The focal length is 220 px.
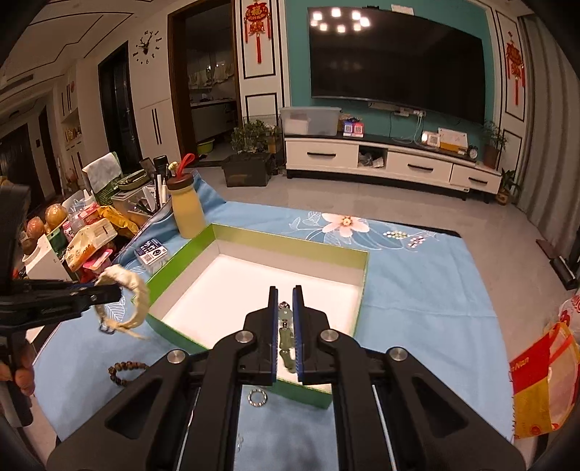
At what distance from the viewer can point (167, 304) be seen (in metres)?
0.308

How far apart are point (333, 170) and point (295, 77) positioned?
95.3 cm

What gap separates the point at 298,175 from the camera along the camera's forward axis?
1948 mm

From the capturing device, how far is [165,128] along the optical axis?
226.2 cm

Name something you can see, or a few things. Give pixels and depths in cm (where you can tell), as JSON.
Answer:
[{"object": "box", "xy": [254, 239], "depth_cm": 37.1}, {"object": "pale green jade pendant", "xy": [285, 341]}, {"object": "small ring", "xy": [257, 396]}, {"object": "brown bead bracelet", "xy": [125, 371]}]

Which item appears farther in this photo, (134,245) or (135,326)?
(134,245)

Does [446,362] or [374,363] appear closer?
[374,363]

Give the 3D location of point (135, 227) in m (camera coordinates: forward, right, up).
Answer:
(0.488, -0.396, 0.021)

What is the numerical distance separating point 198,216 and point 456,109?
2189 millimetres

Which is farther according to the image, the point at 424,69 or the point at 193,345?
the point at 424,69

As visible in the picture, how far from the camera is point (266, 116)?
6.311 ft

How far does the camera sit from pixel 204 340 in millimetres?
274

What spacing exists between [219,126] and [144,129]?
126.5cm

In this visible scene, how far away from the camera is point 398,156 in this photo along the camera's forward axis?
1547 millimetres

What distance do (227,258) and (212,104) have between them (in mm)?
3402

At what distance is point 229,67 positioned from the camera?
302.8 centimetres

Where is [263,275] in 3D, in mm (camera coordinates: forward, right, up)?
(378, -40, -68)

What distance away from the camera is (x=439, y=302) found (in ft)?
0.968
